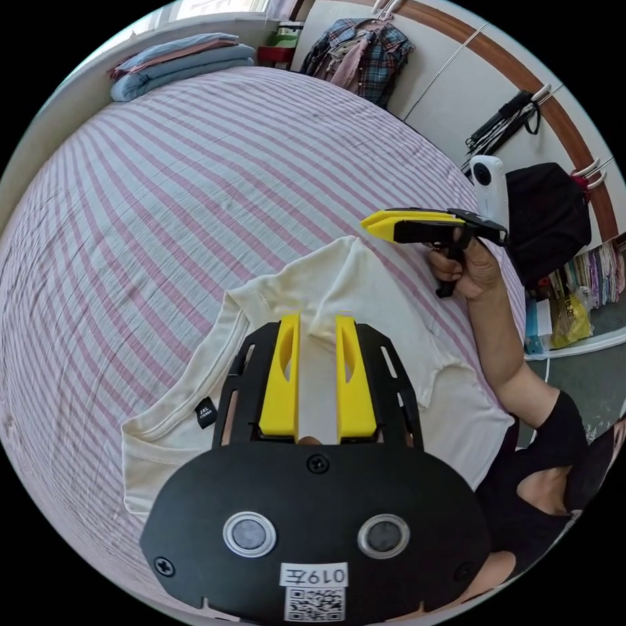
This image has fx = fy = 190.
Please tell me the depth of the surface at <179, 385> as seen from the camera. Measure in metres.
0.208 m.
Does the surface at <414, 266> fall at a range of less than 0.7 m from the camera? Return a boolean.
True
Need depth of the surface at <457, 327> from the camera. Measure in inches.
14.7 in.
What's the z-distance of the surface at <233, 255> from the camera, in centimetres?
28.0 cm.
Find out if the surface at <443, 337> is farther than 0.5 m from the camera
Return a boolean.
False
